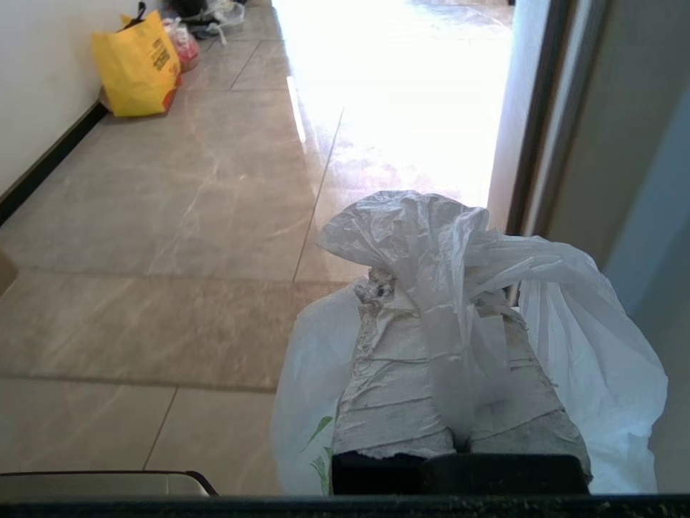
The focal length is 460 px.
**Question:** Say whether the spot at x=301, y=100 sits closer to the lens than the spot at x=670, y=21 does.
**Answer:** no

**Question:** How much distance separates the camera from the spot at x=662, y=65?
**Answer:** 33.9cm

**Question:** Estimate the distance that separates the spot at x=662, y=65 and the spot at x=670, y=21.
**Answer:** 3.2cm

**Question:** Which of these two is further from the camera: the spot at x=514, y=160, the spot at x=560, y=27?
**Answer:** the spot at x=514, y=160

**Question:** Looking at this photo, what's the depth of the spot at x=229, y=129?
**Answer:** 147.1cm

